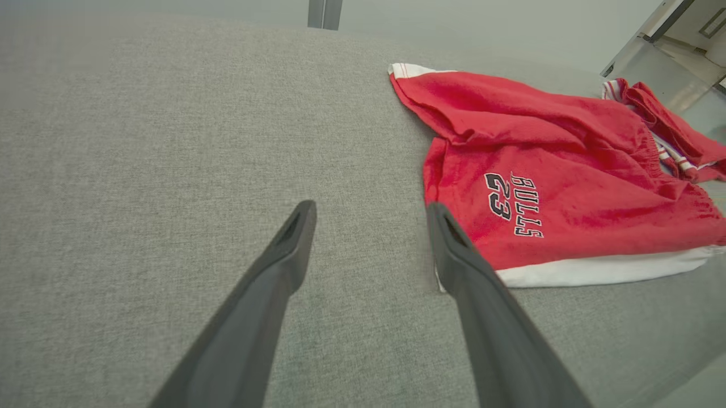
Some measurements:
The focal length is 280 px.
Prompt: Compared with the point at (211, 188), is the point at (612, 117) closer to the camera? (yes/no)
Response: no

Prompt: Please report the distance between the lens and the point at (666, 317). Measure in centimeters.
Response: 23.0

Prompt: Estimate how far from the lens the point at (218, 35) is. Measure in centimeters.
Response: 30.4

Prompt: Let me know the depth of the point at (292, 374). Measure in centimeters.
Response: 14.2

Prompt: What's the camera's distance to the point at (670, 137) in centimeters?
Response: 36.8

Prompt: how far away is the point at (488, 165) from the camera in this shot
Measure in centimeters.
Response: 23.7

Prompt: If you stretched a string from the point at (292, 374) straight to the point at (218, 35), how long would it be in centimeters?
Response: 33.9

